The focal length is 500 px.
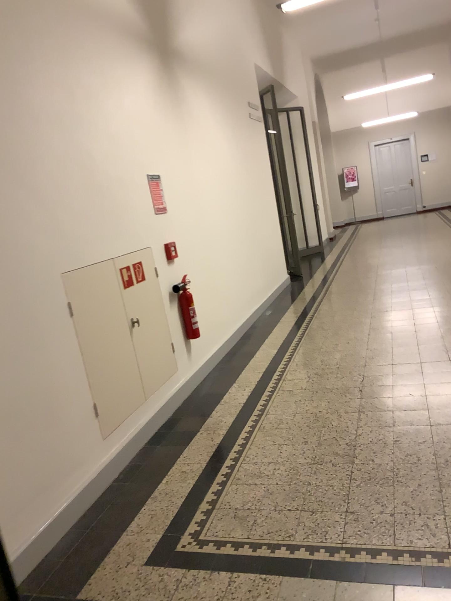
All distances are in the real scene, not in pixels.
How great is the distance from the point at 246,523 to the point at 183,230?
2721 millimetres

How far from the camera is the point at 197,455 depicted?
2.97m

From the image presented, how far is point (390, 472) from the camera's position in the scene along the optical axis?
243cm

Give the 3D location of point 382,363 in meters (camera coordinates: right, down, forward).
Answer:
(1.21, 0.53, 3.81)

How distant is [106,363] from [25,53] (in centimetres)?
176

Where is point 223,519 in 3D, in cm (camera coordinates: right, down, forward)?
(-1, 104, 231)

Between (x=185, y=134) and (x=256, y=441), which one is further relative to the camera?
(x=185, y=134)

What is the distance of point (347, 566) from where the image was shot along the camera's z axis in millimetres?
1887

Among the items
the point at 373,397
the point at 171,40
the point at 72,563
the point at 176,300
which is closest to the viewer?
the point at 72,563

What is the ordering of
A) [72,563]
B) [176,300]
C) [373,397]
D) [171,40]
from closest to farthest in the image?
[72,563] < [373,397] < [176,300] < [171,40]

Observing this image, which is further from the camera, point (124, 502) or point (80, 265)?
point (80, 265)

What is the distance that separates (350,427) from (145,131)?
263cm

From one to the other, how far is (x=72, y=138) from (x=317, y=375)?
240 centimetres

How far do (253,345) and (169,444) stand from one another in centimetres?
196

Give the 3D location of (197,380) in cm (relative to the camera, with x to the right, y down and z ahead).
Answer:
(-23, 73, 420)

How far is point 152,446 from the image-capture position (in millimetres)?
3174

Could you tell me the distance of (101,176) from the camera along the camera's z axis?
3.20 m

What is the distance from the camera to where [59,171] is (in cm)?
278

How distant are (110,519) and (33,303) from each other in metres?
1.13

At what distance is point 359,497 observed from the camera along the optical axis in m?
2.27

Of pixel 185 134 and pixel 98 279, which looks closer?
pixel 98 279

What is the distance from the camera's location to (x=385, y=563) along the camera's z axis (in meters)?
1.88

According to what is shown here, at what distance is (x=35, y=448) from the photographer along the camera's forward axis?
2355 mm
